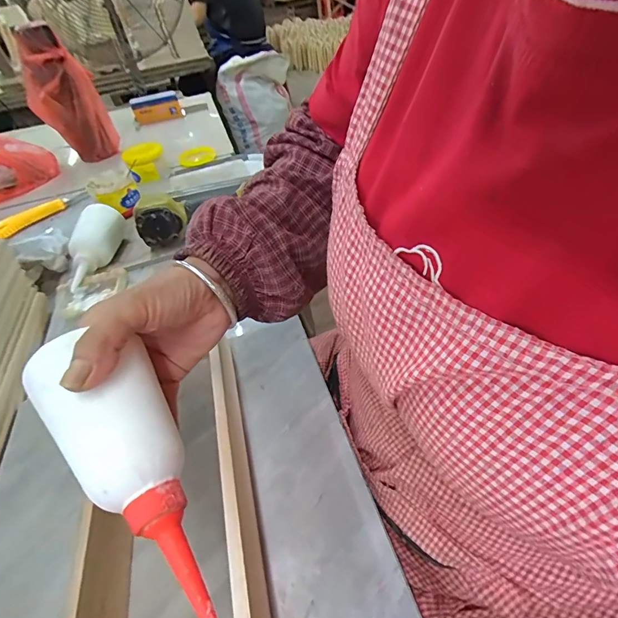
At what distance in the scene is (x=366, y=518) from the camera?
0.907ft

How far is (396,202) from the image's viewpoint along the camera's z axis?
0.565 ft

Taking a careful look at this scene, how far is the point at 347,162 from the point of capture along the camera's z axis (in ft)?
0.736

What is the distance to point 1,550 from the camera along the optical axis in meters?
0.299

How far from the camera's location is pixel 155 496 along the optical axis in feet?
0.648

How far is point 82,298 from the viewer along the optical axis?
539 millimetres

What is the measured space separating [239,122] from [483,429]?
230.1 centimetres

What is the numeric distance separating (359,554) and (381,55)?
30.2 centimetres

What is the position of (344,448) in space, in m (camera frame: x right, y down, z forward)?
(0.030, 0.116, 0.317)

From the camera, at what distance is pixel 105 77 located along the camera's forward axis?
72.85 inches

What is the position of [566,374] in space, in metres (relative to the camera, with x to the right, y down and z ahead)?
(0.082, 0.021, 0.120)

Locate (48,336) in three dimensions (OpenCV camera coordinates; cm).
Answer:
(-32.1, 3.5, 49.6)

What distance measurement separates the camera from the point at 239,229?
11.16 inches

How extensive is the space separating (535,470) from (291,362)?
285 mm

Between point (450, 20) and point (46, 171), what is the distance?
99.6 cm

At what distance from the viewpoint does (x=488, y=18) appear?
14.1cm

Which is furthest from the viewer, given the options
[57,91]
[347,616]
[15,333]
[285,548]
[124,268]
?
[57,91]

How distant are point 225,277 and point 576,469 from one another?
0.739 feet

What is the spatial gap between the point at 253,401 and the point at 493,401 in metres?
0.267

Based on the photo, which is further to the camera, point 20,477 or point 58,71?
point 58,71

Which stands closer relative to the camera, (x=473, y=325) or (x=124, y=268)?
(x=473, y=325)

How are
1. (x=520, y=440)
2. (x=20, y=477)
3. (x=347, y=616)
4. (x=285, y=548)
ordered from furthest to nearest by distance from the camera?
(x=20, y=477), (x=285, y=548), (x=347, y=616), (x=520, y=440)

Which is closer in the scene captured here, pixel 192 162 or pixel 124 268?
pixel 124 268
